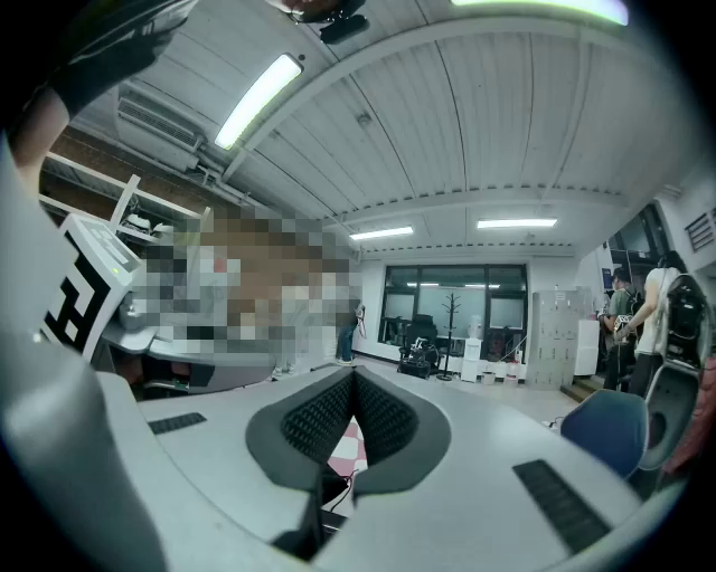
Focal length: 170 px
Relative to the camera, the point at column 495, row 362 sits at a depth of 256.7 centimetres.
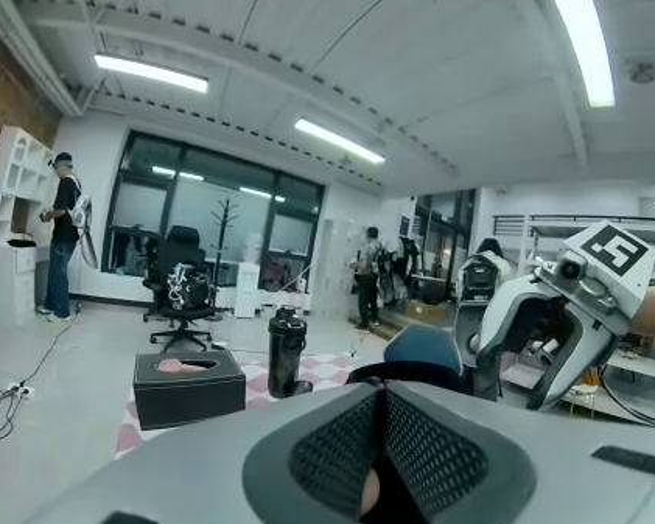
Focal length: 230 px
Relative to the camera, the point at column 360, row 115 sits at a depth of 245.3 centimetres.
